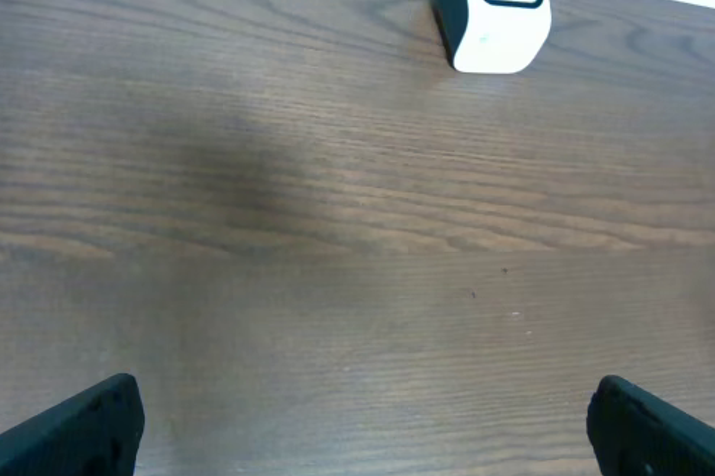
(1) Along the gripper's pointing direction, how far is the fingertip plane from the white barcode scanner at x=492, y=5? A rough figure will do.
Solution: About 38 centimetres.
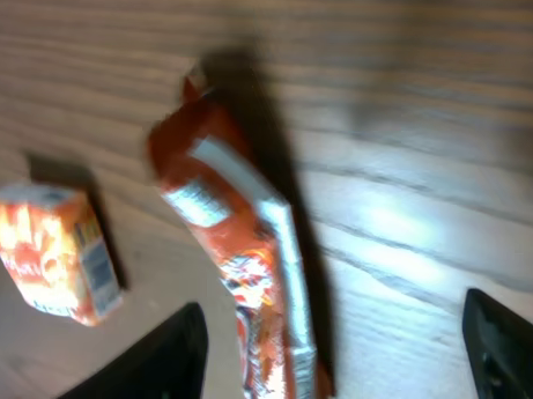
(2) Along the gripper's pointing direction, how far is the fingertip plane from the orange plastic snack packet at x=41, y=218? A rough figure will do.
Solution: About 8 centimetres.
